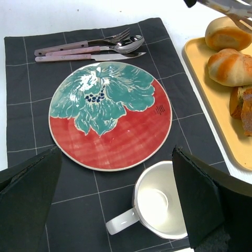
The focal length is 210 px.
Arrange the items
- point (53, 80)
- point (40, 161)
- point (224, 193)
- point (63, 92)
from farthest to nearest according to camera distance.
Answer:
1. point (53, 80)
2. point (63, 92)
3. point (40, 161)
4. point (224, 193)

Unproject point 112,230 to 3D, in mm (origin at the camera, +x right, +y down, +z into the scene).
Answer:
(-15, 117, 227)

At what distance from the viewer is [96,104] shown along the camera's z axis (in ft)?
1.27

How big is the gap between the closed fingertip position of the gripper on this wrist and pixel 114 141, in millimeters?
208

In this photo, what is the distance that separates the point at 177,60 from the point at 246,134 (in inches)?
8.19

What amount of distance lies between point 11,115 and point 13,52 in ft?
0.50

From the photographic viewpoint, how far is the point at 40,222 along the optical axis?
0.11 metres

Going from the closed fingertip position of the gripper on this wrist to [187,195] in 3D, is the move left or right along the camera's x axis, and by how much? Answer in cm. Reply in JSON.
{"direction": "right", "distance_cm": 4.3}

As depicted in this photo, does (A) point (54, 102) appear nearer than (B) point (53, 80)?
Yes

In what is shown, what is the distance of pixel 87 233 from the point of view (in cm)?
30.3

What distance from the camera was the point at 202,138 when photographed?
0.38 m

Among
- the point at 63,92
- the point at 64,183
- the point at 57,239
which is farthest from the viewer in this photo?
the point at 63,92

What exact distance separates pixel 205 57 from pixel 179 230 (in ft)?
1.22

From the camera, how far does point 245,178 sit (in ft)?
1.15

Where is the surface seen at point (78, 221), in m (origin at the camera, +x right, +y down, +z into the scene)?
(-0.072, 0.146, 0.309)

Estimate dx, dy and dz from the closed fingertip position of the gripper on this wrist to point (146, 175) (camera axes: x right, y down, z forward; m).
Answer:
(0.031, 0.040, 0.096)

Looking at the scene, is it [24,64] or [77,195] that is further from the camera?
[24,64]

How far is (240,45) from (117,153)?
1.128ft

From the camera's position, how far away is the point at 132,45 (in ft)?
1.44

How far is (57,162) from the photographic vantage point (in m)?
0.14

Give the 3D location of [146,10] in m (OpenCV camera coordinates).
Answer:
(0.052, -0.289, 0.515)

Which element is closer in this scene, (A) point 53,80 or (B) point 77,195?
(B) point 77,195

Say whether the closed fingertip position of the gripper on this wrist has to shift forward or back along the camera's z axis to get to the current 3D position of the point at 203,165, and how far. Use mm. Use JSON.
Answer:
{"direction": "back", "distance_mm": 36}

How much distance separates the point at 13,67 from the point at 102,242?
1.237 feet

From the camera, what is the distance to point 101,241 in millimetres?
299

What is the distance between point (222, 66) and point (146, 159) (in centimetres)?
22.4

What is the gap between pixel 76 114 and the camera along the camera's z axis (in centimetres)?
37.5
